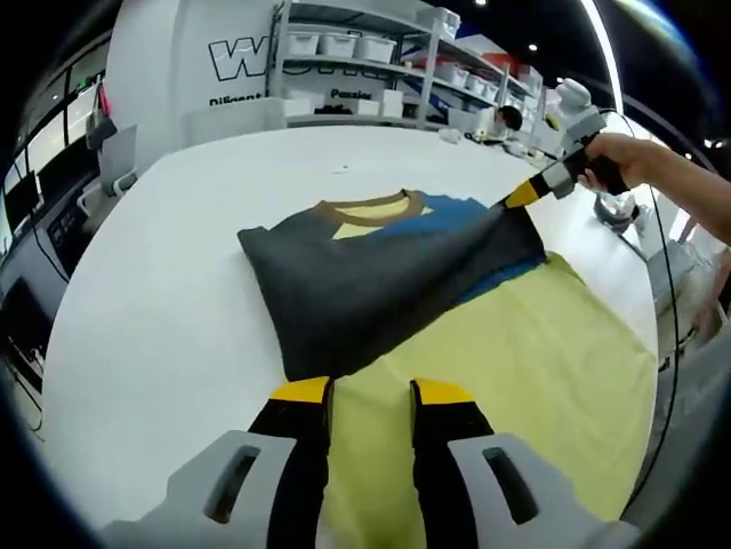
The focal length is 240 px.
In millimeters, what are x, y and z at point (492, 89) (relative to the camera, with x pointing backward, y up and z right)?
(-2380, 2641, 1751)

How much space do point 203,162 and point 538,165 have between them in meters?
1.492

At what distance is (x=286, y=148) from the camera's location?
0.506 meters

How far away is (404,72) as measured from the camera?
1778 millimetres

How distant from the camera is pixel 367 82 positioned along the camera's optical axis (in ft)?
7.216

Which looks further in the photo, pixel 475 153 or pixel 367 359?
pixel 475 153

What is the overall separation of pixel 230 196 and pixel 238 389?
27.7 cm

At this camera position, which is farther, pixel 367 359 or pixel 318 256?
pixel 318 256

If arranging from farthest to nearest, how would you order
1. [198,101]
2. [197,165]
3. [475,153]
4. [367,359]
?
[198,101] > [475,153] > [197,165] > [367,359]

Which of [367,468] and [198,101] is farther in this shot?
[198,101]

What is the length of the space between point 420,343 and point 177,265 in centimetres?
22.3

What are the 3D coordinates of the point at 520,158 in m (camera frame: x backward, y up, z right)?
(-1.097, 0.675, 0.872)

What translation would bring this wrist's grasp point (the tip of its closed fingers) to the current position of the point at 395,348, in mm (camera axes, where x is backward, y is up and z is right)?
(-19, 5, 18)

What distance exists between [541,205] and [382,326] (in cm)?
52.2

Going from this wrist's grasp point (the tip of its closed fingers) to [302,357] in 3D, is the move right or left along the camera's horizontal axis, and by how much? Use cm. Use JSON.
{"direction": "left", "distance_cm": 3.4}

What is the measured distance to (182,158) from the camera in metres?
0.485

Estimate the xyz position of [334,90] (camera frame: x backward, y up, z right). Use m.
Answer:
(-2.094, 2.022, -0.405)

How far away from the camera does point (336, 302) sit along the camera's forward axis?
0.146m

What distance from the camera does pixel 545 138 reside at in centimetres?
276.4

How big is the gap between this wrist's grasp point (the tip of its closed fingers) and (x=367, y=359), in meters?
0.010

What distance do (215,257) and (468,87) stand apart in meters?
3.493

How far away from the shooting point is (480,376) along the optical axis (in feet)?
0.429

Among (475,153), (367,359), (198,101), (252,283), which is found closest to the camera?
(367,359)

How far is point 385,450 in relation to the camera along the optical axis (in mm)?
96

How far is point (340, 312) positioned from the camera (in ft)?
0.459

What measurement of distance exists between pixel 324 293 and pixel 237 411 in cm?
9.0

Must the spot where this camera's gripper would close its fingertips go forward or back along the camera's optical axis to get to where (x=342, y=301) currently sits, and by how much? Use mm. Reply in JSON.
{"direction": "forward", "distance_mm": 24}
